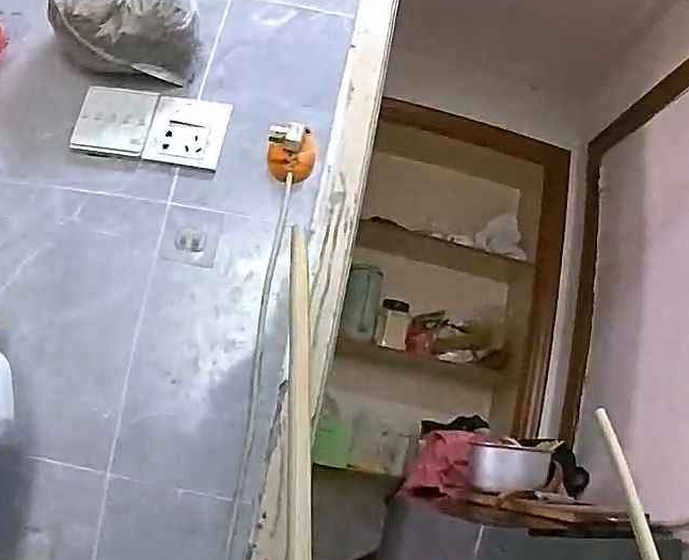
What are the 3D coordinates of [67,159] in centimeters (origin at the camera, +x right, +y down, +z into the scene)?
(-30.6, -14.9, 69.6)

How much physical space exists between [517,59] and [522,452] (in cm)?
145.4

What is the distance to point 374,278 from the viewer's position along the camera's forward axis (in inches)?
82.86

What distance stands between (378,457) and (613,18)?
157.9 cm

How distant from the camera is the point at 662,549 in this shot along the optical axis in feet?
3.646

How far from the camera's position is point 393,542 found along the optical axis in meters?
1.346

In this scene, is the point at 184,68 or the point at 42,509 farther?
the point at 184,68

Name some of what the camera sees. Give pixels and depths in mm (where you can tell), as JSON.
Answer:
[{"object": "pale wooden chopstick", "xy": [300, 382]}, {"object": "doorway", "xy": [605, 252], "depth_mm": 1911}]

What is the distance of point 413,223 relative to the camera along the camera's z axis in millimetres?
2206

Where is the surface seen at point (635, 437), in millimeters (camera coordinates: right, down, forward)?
(731, 356, 1492)

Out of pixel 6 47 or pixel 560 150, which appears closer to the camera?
pixel 6 47

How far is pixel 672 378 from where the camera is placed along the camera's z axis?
1388 millimetres

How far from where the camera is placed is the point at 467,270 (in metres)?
2.210

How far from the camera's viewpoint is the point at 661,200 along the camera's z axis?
1609 millimetres

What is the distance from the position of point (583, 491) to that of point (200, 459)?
4.500ft

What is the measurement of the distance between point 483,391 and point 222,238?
156.6 cm

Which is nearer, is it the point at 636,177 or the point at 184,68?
the point at 184,68

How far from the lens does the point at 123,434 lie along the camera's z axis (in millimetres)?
636
